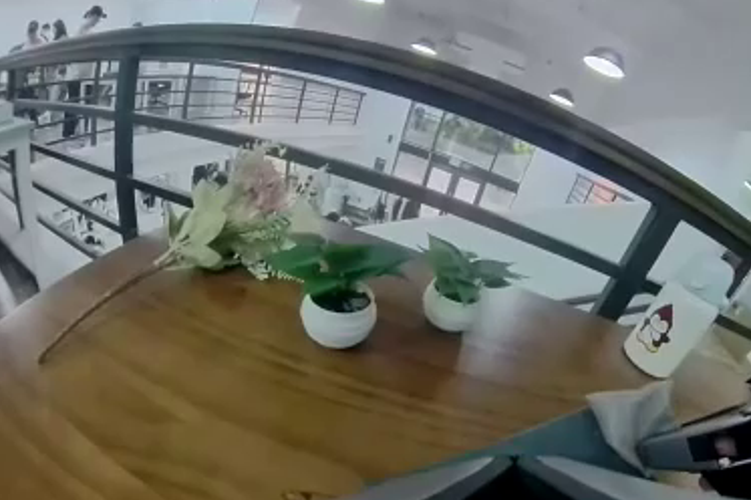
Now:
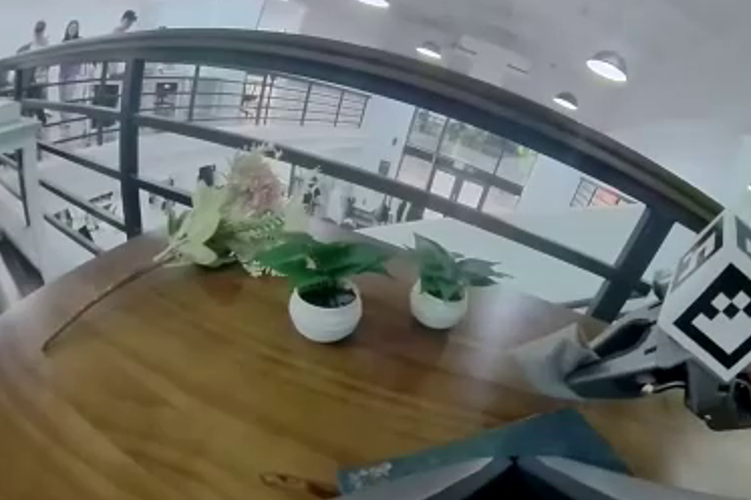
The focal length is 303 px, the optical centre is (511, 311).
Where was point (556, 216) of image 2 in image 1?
[555, 213]
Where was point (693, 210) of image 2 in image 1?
[700, 209]
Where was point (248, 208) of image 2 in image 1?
[252, 208]
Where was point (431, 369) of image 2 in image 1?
[448, 374]
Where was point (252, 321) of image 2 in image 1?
[259, 326]
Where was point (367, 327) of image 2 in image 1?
[381, 332]
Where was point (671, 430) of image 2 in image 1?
hidden
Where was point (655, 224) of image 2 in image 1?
[661, 223]
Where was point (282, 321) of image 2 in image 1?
[292, 326]
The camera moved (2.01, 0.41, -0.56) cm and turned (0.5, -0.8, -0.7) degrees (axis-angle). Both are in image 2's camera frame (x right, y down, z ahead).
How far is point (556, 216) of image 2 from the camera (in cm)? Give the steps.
In image 1: (555, 213)
Lens distortion: small
Corrected for the turn = (555, 213) rotated by (-0.5, 0.8, 0.7) degrees = (560, 216)
Disparity in x = 560 - 556 = 4 px, too small to triangulate
Depth by eye ≈ 62.3 cm
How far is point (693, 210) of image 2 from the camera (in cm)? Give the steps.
In image 1: (700, 209)
Lens distortion: too large to triangulate
Depth by eye ≈ 54.4 cm
